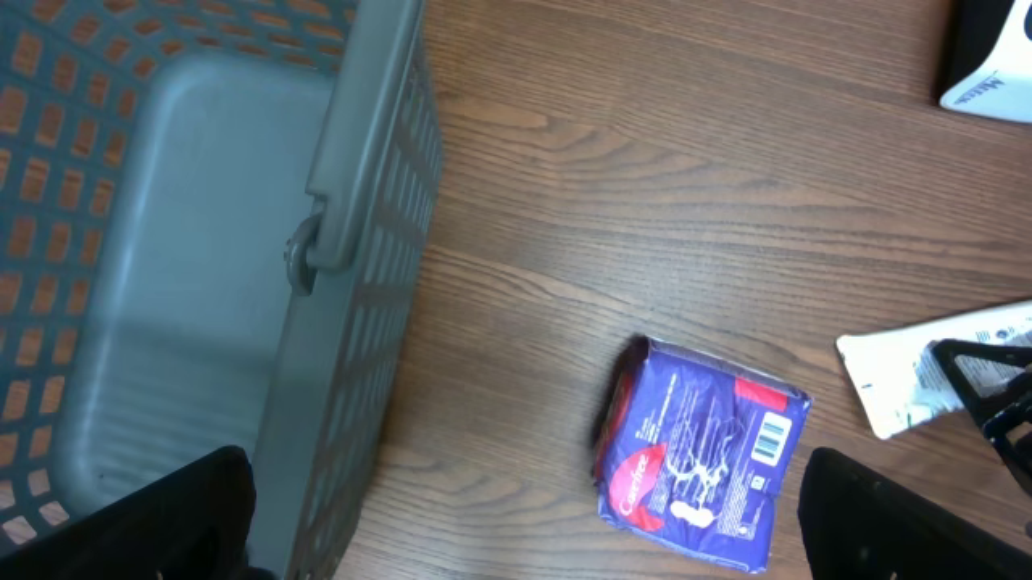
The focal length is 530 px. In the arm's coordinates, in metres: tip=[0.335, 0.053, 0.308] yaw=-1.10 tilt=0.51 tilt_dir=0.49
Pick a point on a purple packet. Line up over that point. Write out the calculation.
Purple packet: at (703, 421)
Spot straight below the gripper: (521, 355)
Offset right in the picture ≈ 0.122 m
Offset up in the picture ≈ -0.038 m
Picture right, in the arm's axes = (cos(yaw), sin(yaw)) = (cos(-1.10), sin(-1.10)) = (0.454, -0.891)
Picture up, in the arm's axes = (-sin(yaw), cos(yaw)) = (0.891, 0.454)
Move = offset right × picture right + offset up × picture up = 0.122 × (0.454, -0.891) + (-0.038) × (0.891, 0.454) = (0.022, -0.126) m
Target = tip + move = (0.335, 0.053) + (0.022, -0.126) = (0.357, -0.073) m
Length of the move = √(0.022² + (-0.126)²) = 0.128 m
Already lined up (within 0.02 m)? 0.128 ≥ 0.02, so no
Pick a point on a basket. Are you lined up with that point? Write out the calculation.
Basket: at (199, 337)
Spot straight below the gripper: (521, 355)
Offset right in the picture ≈ -0.257 m
Offset up in the picture ≈ 0.012 m
Picture right, in the arm's axes = (cos(yaw), sin(yaw)) = (cos(-1.10), sin(-1.10)) = (0.454, -0.891)
Picture up, in the arm's axes = (-sin(yaw), cos(yaw)) = (0.891, 0.454)
Move = offset right × picture right + offset up × picture up = -0.257 × (0.454, -0.891) + 0.012 × (0.891, 0.454) = (-0.106, 0.234) m
Target = tip + move = (0.335, 0.053) + (-0.106, 0.234) = (0.229, 0.287) m
Length of the move = √((-0.106)² + 0.234²) = 0.257 m
Lined up (within 0.02 m)? 0.257 ≥ 0.02, so no
